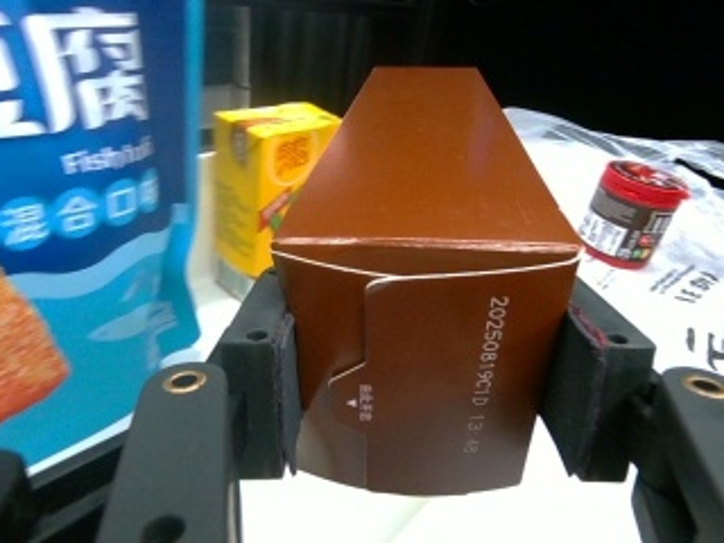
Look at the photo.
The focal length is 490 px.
depth from camera for the long brown carton at (x=419, y=281)
A: 0.08 m
B: 0.04 m
Answer:
A
Between the blue snack pouch at (x=21, y=204) and the yellow box at (x=268, y=170), which is nearer the lens?
A: the yellow box
B: the blue snack pouch
Answer:
B
closest to cam between point (x=483, y=315) and point (x=645, y=159)?
A: point (x=483, y=315)
B: point (x=645, y=159)
Answer:
A
Find the distance between the yellow box at (x=268, y=170) and the long brown carton at (x=419, y=281).
A: 0.11 m
B: 0.19 m
C: 0.06 m
D: 0.04 m
Answer:
B
Is point (x=473, y=510) less than 0.1 m from the camera?
A: No
B: Yes
Answer:
A
